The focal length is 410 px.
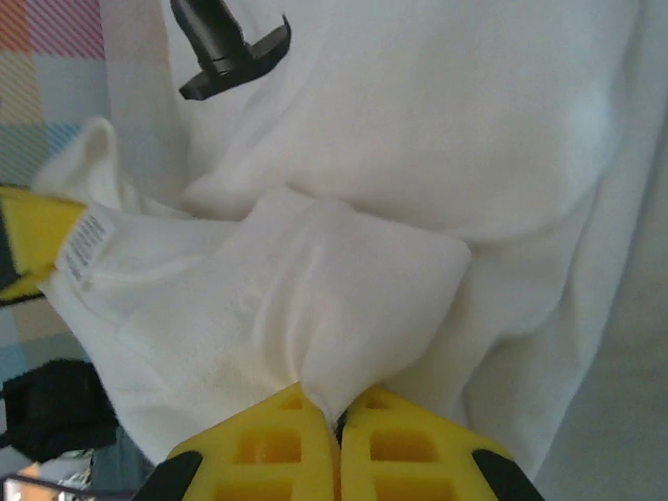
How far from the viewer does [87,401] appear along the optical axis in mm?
398

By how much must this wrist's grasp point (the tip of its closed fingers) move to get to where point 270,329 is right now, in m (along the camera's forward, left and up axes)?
(0.000, 0.015, 0.018)

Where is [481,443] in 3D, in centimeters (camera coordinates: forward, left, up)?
(6.5, -2.4, -3.0)

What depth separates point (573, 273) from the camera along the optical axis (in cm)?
9.5

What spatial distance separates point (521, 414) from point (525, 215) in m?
0.05

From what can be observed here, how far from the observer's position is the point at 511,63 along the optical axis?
9.9cm

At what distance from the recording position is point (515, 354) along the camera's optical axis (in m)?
0.10

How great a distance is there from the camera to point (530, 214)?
0.319ft

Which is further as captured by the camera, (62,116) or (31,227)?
(62,116)

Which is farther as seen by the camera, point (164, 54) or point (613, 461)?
point (164, 54)

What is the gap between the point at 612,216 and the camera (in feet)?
0.29

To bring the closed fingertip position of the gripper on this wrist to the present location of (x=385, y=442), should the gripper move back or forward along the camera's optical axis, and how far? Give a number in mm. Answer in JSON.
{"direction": "back", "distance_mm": 21}

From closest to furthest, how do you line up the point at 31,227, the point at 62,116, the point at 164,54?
the point at 31,227 → the point at 164,54 → the point at 62,116

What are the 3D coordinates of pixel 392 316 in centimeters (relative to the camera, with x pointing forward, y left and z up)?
(8.2, -1.3, -1.3)

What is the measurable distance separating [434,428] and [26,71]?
0.65m

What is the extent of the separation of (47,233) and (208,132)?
112 millimetres

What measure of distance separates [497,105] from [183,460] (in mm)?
102

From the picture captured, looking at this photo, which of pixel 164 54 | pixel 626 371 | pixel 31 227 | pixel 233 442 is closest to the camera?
pixel 233 442

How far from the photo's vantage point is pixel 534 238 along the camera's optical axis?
97 mm

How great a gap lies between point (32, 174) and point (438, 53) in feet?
2.07

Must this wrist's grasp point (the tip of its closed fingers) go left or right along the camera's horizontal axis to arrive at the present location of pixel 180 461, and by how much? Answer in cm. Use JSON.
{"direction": "left", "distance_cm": 2.4}

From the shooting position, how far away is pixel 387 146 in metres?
0.13

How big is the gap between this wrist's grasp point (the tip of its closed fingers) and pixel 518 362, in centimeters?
4.9

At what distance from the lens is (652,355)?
0.08 metres

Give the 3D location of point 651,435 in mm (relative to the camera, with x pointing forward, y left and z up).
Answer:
(87, -69, -39)
